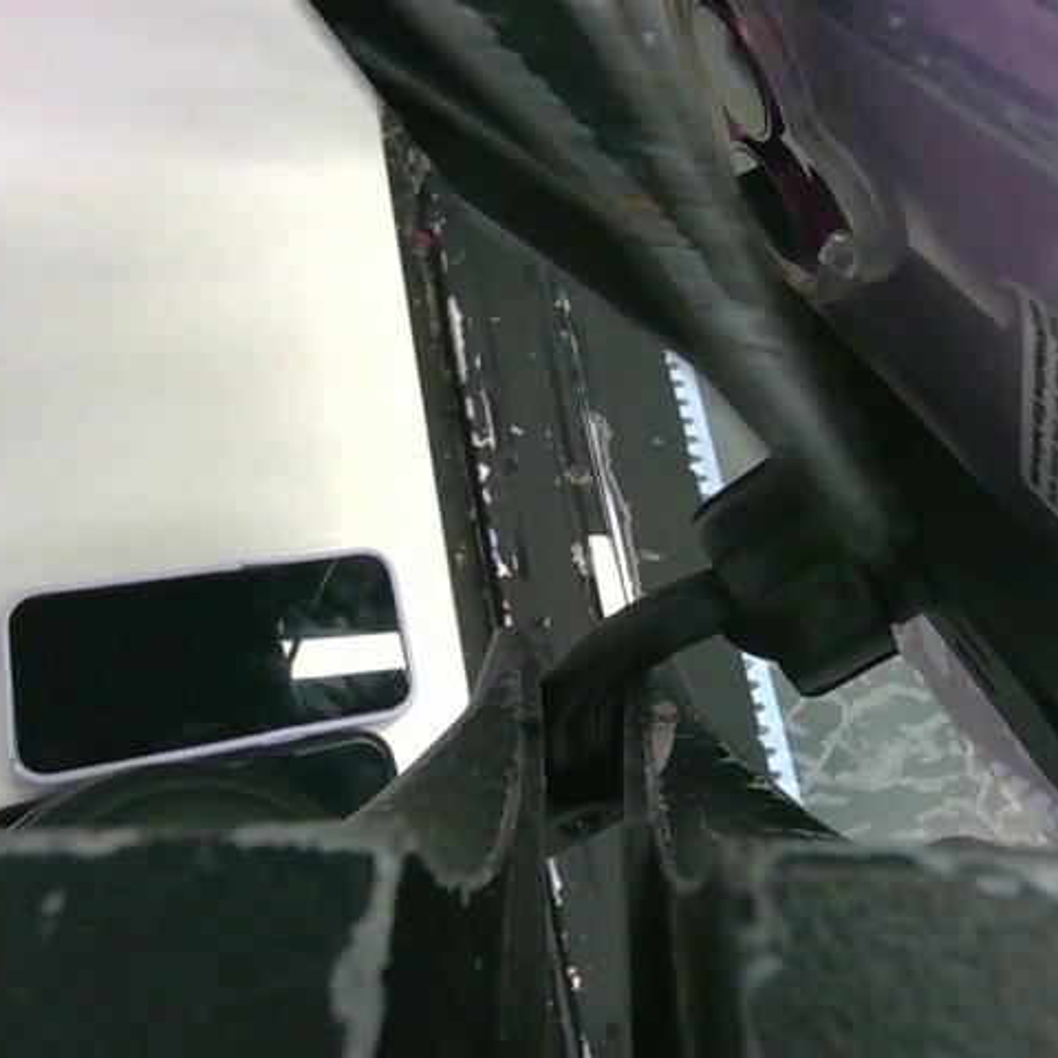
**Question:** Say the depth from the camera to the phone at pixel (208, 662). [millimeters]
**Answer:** Around 378 millimeters.

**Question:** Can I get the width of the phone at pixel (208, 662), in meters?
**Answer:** Probably around 0.073 meters.

